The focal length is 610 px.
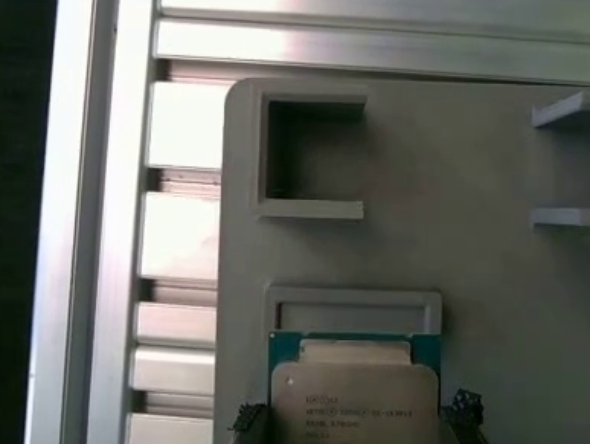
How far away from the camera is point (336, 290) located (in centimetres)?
20.0

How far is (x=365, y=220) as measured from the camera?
209 millimetres

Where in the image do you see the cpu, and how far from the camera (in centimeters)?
(352, 435), 15.6 centimeters

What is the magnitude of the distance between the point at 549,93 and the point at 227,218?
4.72 inches

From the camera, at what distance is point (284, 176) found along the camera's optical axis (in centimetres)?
20.6

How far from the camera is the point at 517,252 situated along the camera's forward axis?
0.206m

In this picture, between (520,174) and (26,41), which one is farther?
(26,41)

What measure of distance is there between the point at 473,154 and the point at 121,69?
0.424 ft

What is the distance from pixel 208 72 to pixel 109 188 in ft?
0.181

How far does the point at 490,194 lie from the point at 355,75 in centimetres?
6.3

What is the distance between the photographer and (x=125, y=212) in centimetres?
22.0

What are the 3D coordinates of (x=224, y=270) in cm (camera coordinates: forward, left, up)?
(21.2, 2.4, -1.7)

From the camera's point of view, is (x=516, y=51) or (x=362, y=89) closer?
(x=362, y=89)

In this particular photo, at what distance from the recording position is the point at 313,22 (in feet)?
0.708

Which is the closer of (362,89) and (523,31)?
(362,89)

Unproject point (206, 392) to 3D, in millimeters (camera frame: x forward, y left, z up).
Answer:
(220, 31, -61)

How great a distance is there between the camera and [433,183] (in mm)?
207

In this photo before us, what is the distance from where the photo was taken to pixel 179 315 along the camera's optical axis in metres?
0.221
